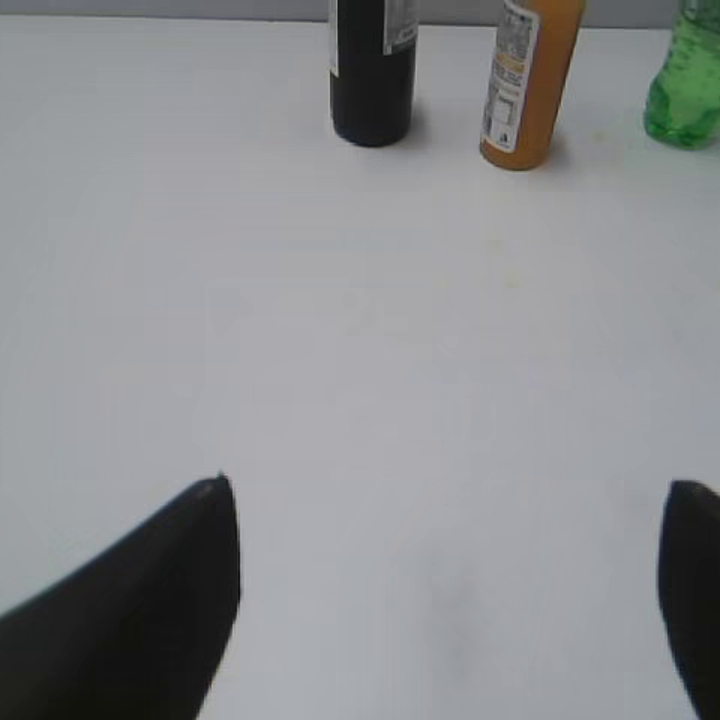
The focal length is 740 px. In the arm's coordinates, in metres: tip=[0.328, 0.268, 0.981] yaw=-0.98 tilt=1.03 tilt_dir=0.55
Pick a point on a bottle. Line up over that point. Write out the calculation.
Bottle: at (537, 33)
Spot straight below the gripper: below the image
Offset right in the image ~ 0.068 m
Offset up in the image ~ 0.375 m
Image right, in the arm's axes = (cos(yaw), sin(yaw)) = (cos(-0.98), sin(-0.98)) = (0.557, -0.830)
Image up, in the arm's axes = (-sin(yaw), cos(yaw)) = (0.830, 0.557)
Move = offset right * image right + offset up * image up = 0.068 * (0.557, -0.830) + 0.375 * (0.830, 0.557) = (0.349, 0.152) m
Goal = tip + move = (0.328, 0.268) + (0.349, 0.152) = (0.677, 0.420) m
Length of the move = sqrt(0.349**2 + 0.152**2) = 0.381 m
Lined up before moving (within 0.02 m)? 0.381 >= 0.02, so no
